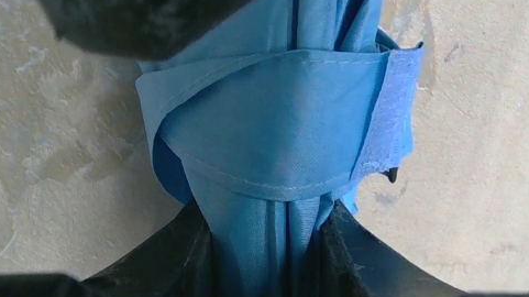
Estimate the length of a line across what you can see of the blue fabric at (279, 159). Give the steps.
Physical size ≈ 6.5 cm
Endpoints: (159, 179), (410, 139)
Apparent size = √((410 − 159)² + (179 − 139)²) = 254 px
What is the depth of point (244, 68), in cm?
9.1
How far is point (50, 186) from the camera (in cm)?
14.6
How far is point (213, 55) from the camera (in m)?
0.09
